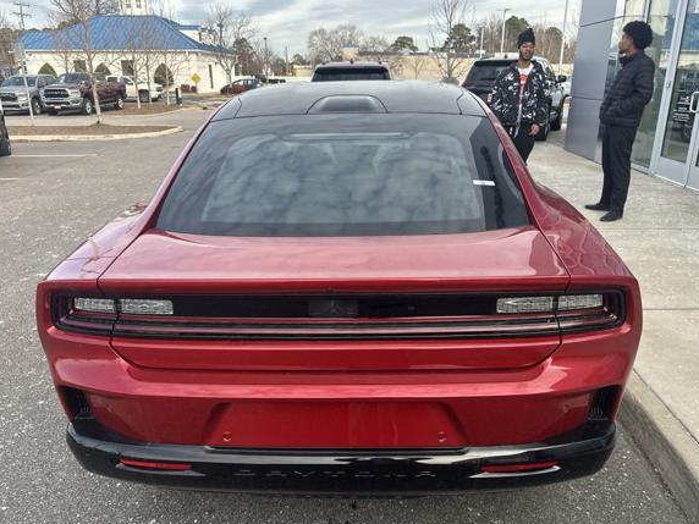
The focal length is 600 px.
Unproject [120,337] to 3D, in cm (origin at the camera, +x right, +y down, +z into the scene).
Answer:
(-70, 23, 183)

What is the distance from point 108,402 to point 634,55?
611 centimetres

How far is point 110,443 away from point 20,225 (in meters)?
6.37

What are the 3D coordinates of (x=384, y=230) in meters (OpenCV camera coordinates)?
(0.12, -0.11, 2.03)

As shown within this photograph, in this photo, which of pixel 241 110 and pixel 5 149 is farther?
pixel 5 149

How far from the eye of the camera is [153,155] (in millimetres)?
14151

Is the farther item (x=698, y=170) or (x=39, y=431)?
(x=698, y=170)

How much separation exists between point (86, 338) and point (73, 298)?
14 centimetres

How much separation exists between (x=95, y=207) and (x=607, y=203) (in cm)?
673

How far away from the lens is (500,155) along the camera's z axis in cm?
245

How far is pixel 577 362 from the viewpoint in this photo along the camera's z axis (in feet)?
5.90

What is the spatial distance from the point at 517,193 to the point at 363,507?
1413mm

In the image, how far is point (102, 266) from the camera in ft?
6.26

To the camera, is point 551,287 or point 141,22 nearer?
point 551,287

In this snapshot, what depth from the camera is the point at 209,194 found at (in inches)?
91.1

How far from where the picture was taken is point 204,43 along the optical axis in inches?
2767

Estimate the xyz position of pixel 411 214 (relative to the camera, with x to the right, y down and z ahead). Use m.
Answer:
(0.22, -0.17, 2.13)

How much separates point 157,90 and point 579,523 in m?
46.6

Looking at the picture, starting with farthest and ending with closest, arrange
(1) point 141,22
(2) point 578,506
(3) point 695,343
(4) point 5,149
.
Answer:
1. (1) point 141,22
2. (4) point 5,149
3. (3) point 695,343
4. (2) point 578,506

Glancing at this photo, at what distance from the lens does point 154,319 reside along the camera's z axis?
5.99ft

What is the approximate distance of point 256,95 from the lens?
9.81ft

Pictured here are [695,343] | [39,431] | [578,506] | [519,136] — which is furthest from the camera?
[519,136]

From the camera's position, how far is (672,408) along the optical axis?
284 cm
